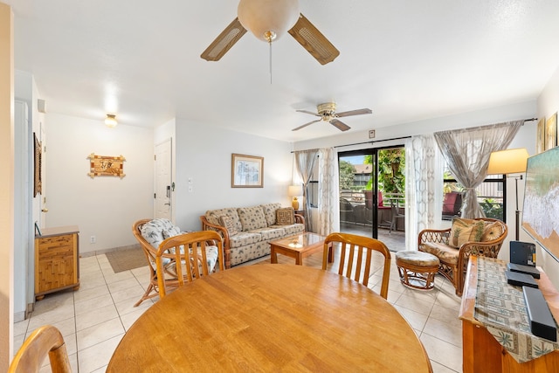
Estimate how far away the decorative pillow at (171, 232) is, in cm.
287.3
